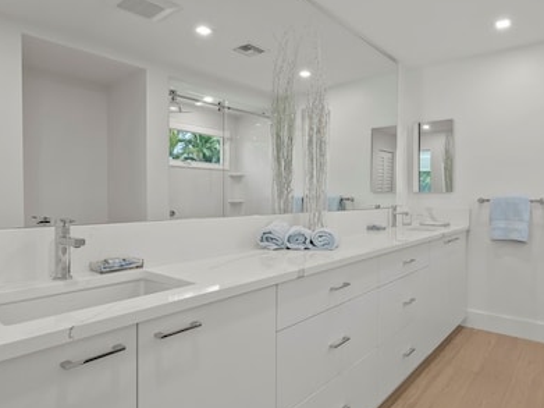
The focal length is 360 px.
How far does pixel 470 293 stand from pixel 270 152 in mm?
2192

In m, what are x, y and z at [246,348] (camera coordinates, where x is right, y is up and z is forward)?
(-0.06, -0.44, 1.17)

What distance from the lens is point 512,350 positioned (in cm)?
247

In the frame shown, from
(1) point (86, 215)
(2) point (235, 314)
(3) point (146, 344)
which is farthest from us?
(1) point (86, 215)

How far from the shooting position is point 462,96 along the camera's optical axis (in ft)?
9.65

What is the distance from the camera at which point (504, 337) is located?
2.70m

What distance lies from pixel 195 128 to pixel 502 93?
2.53 metres

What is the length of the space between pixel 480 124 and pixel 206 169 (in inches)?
94.3

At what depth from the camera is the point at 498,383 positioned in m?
2.05

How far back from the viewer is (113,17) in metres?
1.46

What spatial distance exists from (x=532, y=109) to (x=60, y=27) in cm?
305

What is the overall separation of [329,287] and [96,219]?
90 cm

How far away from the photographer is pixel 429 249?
7.40 feet

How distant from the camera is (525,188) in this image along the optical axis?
262cm

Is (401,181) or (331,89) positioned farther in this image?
(401,181)

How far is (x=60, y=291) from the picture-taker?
4.08 feet

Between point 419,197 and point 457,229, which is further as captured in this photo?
point 419,197

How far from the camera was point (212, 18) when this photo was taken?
1.78 metres

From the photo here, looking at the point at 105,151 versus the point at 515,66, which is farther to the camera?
the point at 515,66

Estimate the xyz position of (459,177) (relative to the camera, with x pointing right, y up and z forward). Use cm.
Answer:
(166, 23, 297)

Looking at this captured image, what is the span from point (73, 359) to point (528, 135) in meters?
3.14

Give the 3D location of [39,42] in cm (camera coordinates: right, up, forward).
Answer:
(-75, 54, 131)

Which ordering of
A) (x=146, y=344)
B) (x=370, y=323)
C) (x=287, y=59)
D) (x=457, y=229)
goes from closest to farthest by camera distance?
1. (x=146, y=344)
2. (x=370, y=323)
3. (x=287, y=59)
4. (x=457, y=229)
